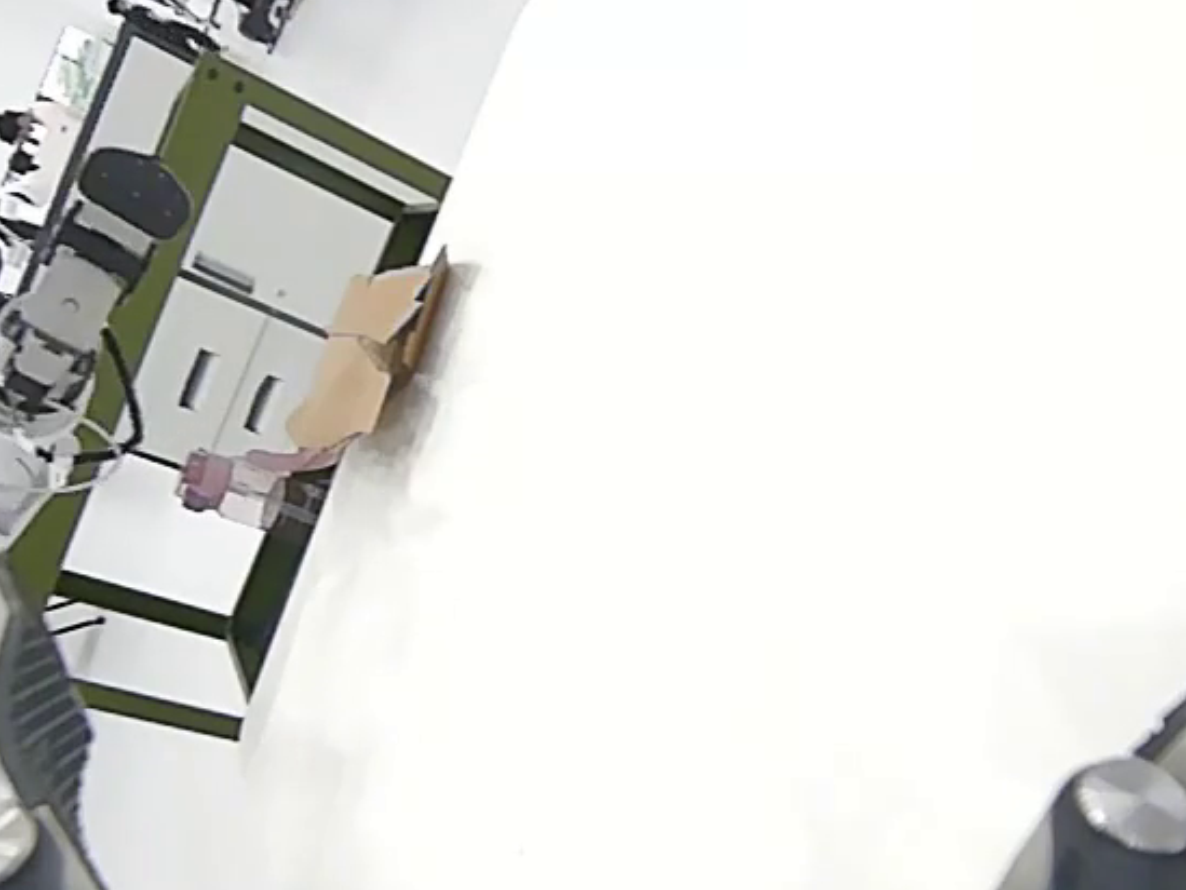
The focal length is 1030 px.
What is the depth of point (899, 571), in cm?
29.2
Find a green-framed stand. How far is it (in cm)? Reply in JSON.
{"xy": [227, 111], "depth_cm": 96.0}
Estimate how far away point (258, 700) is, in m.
0.778
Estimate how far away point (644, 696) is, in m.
0.380
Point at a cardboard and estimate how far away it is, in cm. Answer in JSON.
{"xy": [381, 325], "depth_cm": 68.7}
